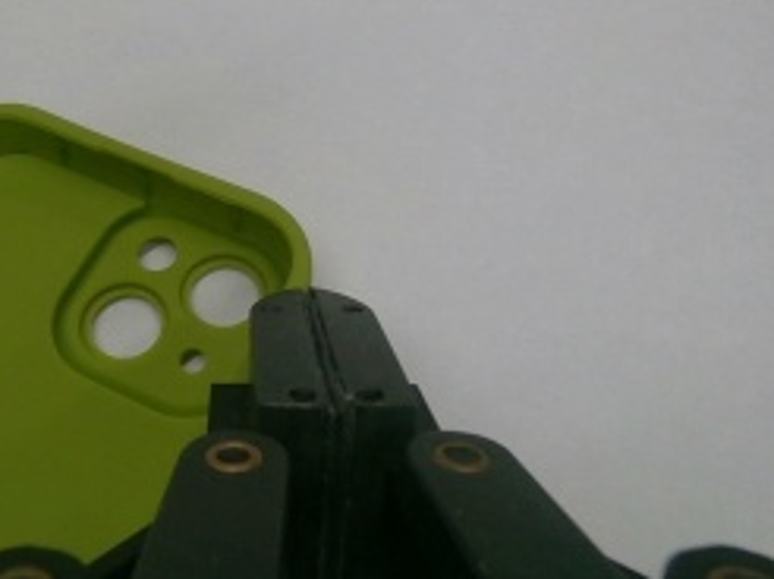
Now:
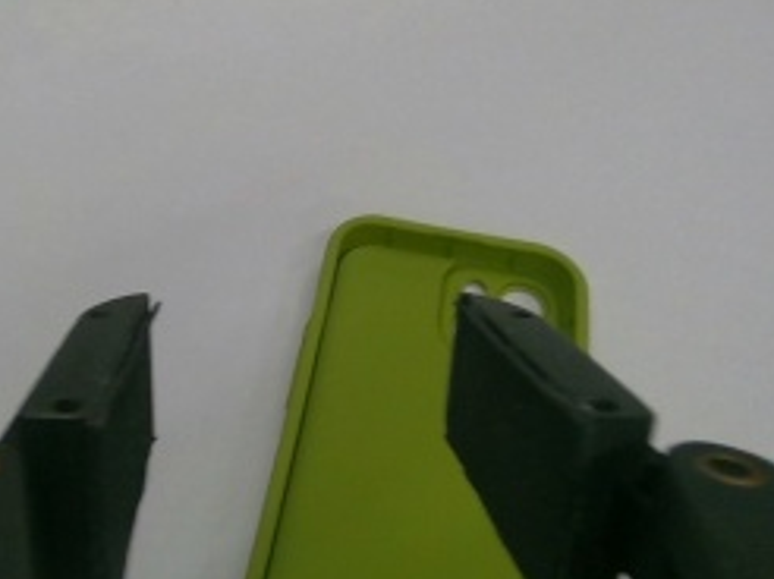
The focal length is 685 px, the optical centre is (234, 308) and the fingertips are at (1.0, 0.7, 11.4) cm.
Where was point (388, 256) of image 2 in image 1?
[51, 176]
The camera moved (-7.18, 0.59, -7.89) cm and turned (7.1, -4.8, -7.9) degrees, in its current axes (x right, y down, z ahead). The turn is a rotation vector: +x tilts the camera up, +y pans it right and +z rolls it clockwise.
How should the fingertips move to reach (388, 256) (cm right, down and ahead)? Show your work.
In image 1: (51, 176)
Lens distortion: small
With the camera's turn undone = (51, 176) rotated by (-7.1, 4.8, 7.9) degrees = (127, 245)
Shift in x = 127 - 388 = -261 px
Pixels from centre = 127 - 234 = -107 px
Depth = (focal length · move right - pixels from centre · move ahead) / shift = (685 · (-7.18) - (-107) · (-7.89)) / (-261) = (-4918.3 - 844.23) / (-261) = -5762.53 / (-261) = 22.1 cm
Right of the camera = (x - centre x) · depth / focal length = (388 - 234) · 22.1 / 685 = 5.0 cm
Down from the camera = (y - centre y) · depth / focal length = (256 - 308) · 22.1 / 685 = -1.7 cm
From the fingertips = (right, down, depth) - fingertips = (5.0, -1.7, 22.1) - (1.0, 0.7, 11.4) = (4.0, -2.4, 10.7) cm
Between the fingers? no
